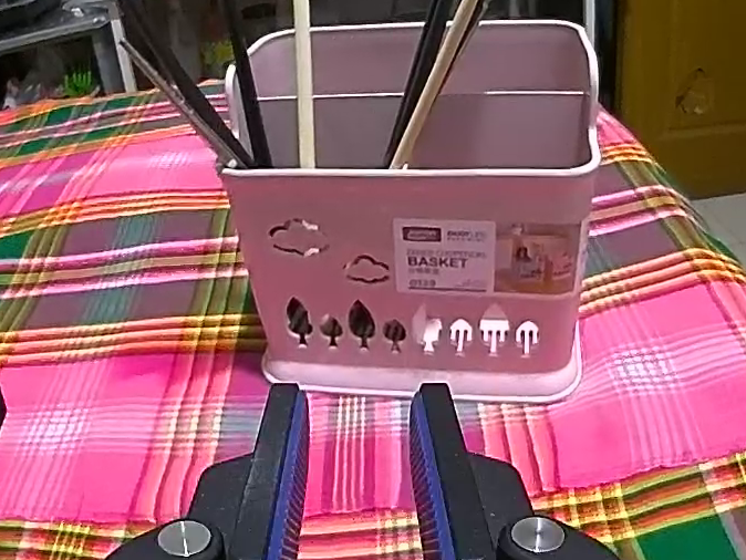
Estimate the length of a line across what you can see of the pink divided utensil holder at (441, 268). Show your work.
Actual span: about 13.6 cm
Opposite edges: (229, 200), (590, 213)
Apparent span = sqrt((590 - 229)^2 + (213 - 200)^2) = 361 px
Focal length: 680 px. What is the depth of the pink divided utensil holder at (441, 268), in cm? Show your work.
Depth = focal length * actual span / apparent span = 680 * 13.6 / 361 = 25.6 cm
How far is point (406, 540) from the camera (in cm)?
22.8
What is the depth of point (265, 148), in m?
0.29
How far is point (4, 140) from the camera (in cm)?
65.2
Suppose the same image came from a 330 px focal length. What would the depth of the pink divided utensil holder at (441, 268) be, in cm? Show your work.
Depth = focal length * actual span / apparent span = 330 * 13.6 / 361 = 12.4 cm
